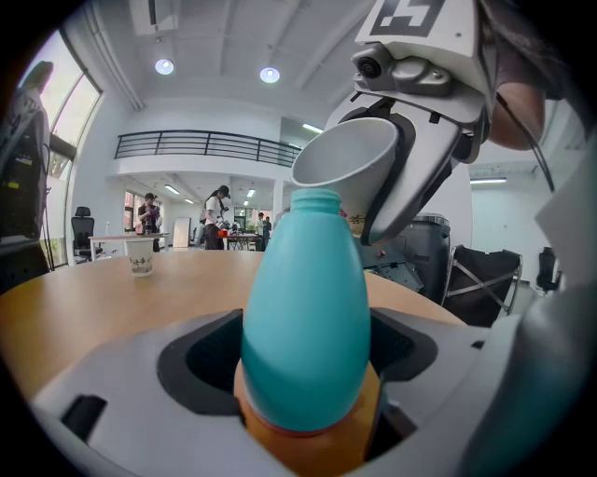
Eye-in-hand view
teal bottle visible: yep
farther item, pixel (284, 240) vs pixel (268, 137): pixel (268, 137)
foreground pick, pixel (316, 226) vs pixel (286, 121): pixel (316, 226)
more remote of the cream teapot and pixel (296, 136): not in the image
